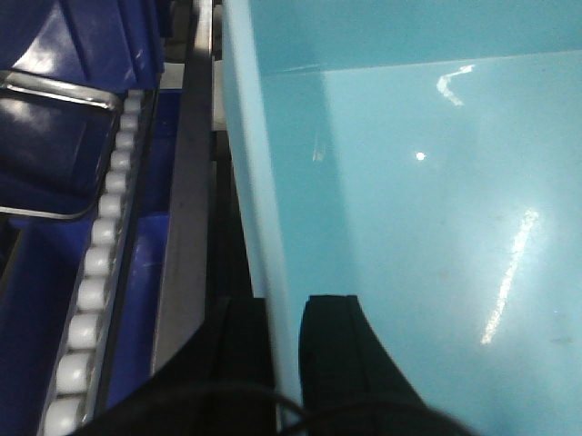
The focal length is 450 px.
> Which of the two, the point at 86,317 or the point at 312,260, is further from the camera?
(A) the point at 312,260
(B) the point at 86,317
B
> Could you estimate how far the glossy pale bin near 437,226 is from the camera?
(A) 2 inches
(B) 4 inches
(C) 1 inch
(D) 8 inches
D
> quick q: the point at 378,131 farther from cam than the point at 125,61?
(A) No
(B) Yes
A
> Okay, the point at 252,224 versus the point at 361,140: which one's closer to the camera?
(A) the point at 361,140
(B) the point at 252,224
B
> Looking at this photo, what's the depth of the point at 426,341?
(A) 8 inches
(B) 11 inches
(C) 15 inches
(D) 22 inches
A
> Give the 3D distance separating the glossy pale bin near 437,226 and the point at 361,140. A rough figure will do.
2 inches
